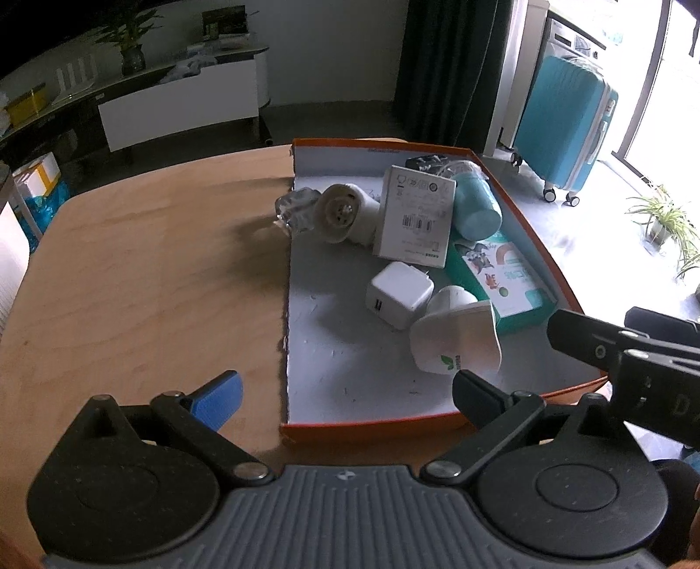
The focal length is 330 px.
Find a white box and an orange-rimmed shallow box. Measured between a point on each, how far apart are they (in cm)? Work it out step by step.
White box: pixel (414, 224), depth ≈ 27.4 cm
Orange-rimmed shallow box: pixel (355, 384), depth ≈ 21.4 cm
Offset in the image plane ≈ 13.2 cm
Depth offset = 27.4 - 21.4 = 6.0 cm
Total distance = √(offset in the image plane² + depth offset²) = √(13.2² + 6.0²) = 14.5 cm
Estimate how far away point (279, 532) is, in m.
0.044
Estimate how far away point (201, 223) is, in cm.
30.8
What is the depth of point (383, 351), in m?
0.231
